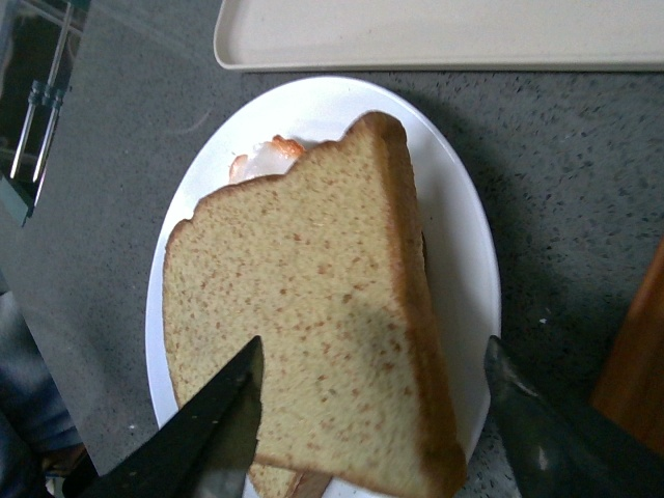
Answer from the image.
For a straight-on approach to the plate seen at (x=309, y=111), shift the end effector 19 millimetres to the left and 30 millimetres up.
Measured along the approach axis, the fingertips are short of the plate seen at (x=309, y=111) by 127 millimetres.
